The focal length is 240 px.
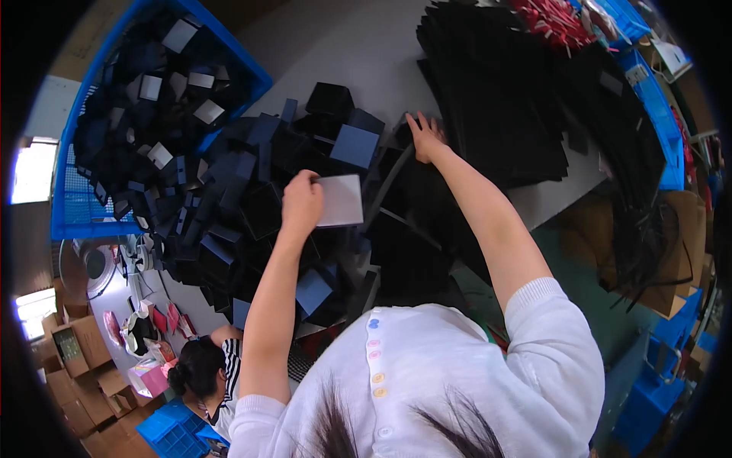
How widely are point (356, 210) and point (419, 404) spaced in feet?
1.013

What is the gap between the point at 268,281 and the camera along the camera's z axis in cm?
31.6

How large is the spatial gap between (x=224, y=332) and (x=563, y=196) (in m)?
1.140

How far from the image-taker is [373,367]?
23.2 cm

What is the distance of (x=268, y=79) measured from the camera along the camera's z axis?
55.8 centimetres

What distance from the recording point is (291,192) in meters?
0.356

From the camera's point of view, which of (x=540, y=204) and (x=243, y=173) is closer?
(x=243, y=173)

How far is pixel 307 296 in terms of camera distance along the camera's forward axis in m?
0.511

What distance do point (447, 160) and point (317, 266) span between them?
360mm

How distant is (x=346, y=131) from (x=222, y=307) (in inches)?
22.50

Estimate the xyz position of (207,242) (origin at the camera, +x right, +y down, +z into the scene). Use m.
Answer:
(-0.347, 0.017, 0.396)

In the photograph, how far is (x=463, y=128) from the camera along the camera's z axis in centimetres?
41.2

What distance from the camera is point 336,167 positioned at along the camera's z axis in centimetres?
49.6

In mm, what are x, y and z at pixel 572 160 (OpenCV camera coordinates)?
(622, -232, 529)

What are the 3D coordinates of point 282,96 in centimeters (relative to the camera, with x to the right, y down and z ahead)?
(-29.2, -42.8, 60.5)

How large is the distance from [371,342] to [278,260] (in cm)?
17.3

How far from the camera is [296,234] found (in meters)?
0.333

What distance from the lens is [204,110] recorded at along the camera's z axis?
1.605 ft

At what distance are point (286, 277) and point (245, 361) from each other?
5.88 inches
